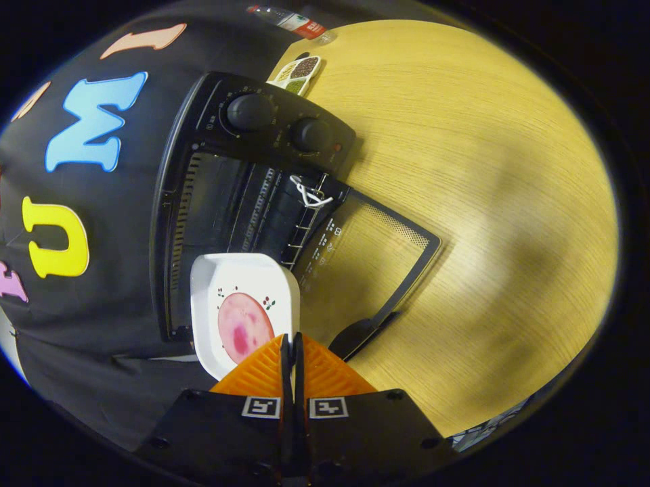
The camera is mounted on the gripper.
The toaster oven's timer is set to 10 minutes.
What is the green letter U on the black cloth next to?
The letter U is actually yellow, and it is next to a blue letter M.
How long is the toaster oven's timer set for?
The toaster oven's timer is set for 10 minutes.
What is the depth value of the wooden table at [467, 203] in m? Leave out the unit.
0.165
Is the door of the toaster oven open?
Yes, the oven door is open.
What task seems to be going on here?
The gripper seems to be moving a white dish with a pink round item into or out of the toaster oven.
